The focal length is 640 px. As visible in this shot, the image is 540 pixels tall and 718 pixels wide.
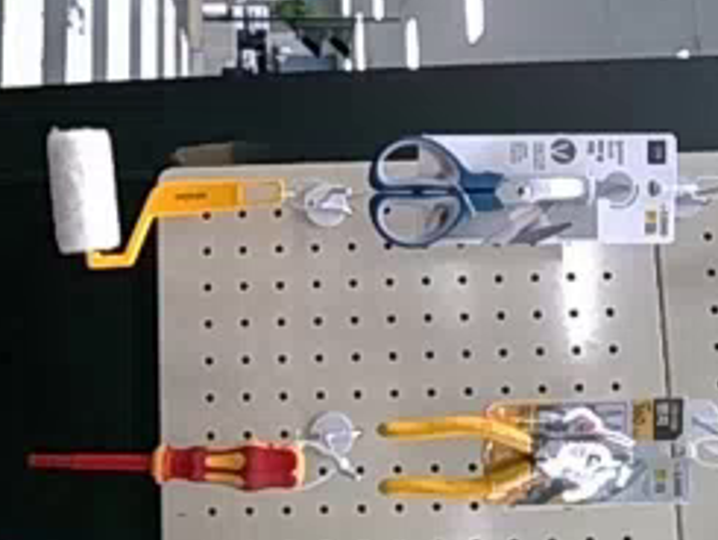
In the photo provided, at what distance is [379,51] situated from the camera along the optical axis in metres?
3.763

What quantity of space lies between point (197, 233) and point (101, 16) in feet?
7.925

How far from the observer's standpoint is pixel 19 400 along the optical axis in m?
0.526

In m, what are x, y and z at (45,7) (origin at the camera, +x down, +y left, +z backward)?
(-0.901, 1.073, -2.007)

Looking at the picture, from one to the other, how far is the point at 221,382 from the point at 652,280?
1.141ft

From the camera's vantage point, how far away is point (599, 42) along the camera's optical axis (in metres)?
2.680

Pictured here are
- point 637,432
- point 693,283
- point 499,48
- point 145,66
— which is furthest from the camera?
point 499,48

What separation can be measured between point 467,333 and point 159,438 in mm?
272

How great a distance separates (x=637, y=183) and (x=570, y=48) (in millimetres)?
2632

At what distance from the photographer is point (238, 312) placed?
0.498m

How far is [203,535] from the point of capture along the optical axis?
0.485 meters

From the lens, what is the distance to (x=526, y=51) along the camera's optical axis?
304.6 centimetres

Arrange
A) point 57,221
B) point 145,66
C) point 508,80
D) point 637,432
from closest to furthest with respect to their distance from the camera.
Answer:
point 57,221 < point 637,432 < point 508,80 < point 145,66

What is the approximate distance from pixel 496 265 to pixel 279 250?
17.2cm

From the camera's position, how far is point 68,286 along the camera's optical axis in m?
0.534

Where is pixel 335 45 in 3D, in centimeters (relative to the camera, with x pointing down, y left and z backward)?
(-140.4, 15.6, -392.5)

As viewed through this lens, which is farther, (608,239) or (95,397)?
(95,397)

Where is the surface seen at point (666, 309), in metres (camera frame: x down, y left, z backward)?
(0.030, -0.236, -0.533)

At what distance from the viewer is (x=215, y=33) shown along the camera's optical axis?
12.445 feet

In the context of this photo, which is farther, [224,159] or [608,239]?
[224,159]

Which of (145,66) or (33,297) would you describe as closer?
(33,297)

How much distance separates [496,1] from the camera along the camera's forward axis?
127.90 inches

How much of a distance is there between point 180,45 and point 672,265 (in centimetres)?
354.5
